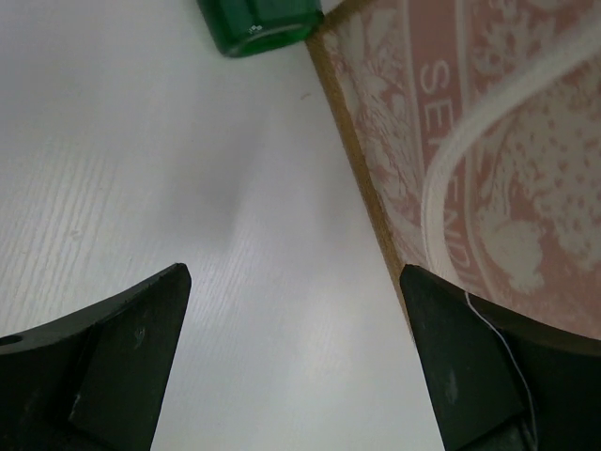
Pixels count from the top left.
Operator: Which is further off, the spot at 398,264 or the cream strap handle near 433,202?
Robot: spot at 398,264
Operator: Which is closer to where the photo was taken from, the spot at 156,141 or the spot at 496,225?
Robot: spot at 496,225
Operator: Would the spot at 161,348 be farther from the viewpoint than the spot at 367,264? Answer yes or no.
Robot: no
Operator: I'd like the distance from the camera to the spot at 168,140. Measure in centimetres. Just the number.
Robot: 27.2
